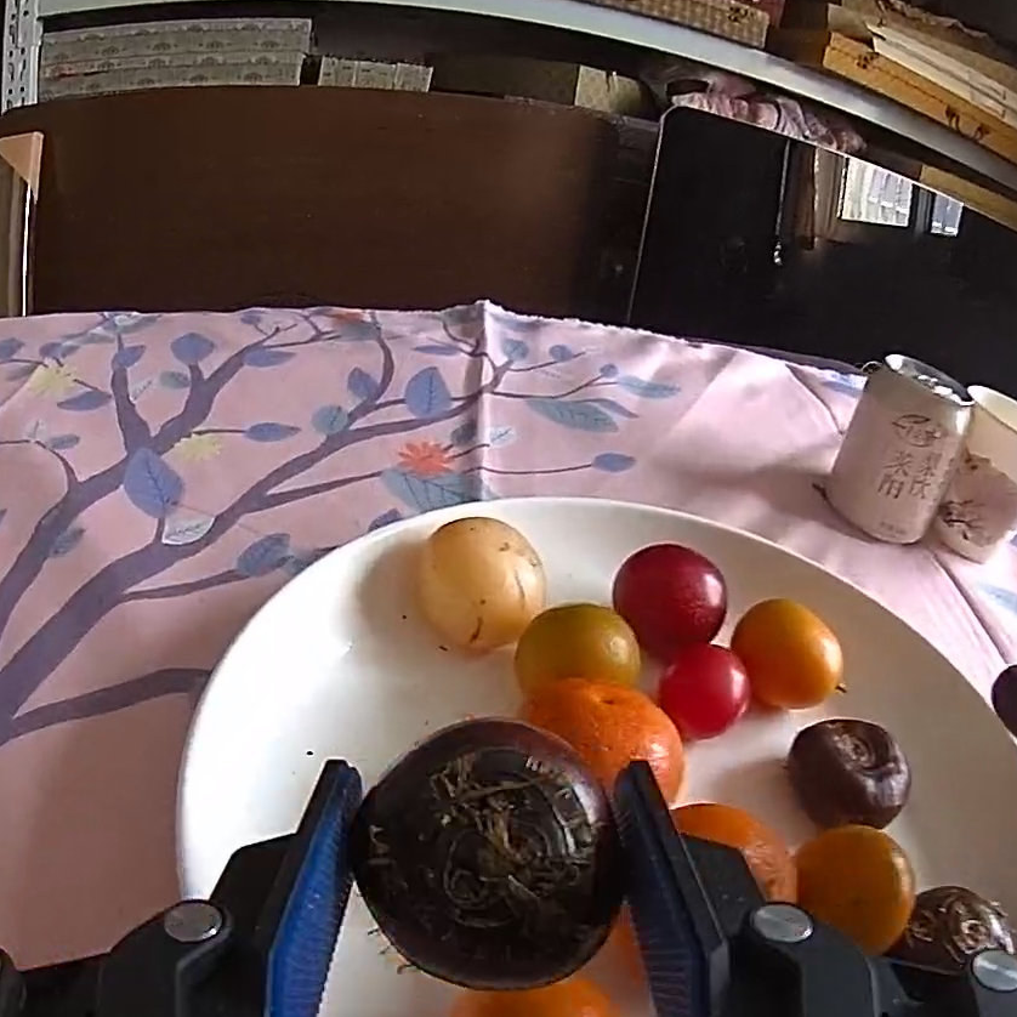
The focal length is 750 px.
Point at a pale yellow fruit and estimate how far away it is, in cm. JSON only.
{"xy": [483, 585], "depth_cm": 22.8}
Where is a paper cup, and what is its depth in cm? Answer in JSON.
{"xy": [1016, 454], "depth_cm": 31.8}
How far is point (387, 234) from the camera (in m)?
0.952
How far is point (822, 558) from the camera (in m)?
0.340
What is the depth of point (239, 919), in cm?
7.9
